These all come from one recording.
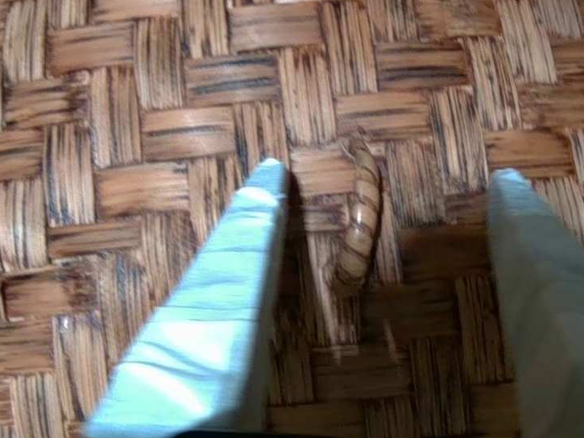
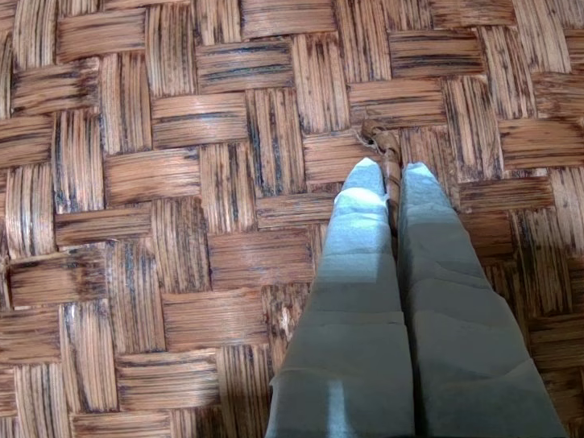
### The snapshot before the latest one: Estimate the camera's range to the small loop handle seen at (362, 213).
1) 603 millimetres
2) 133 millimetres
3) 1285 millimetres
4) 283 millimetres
2) 133 millimetres

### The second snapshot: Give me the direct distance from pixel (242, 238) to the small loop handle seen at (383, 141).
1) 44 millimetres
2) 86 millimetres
1) 44 millimetres

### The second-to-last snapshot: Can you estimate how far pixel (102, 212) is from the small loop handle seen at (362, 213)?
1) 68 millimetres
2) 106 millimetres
1) 68 millimetres

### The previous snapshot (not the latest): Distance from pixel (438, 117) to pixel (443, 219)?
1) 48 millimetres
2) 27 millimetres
2) 27 millimetres

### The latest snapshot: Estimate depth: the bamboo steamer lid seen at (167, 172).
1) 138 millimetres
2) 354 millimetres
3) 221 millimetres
1) 138 millimetres

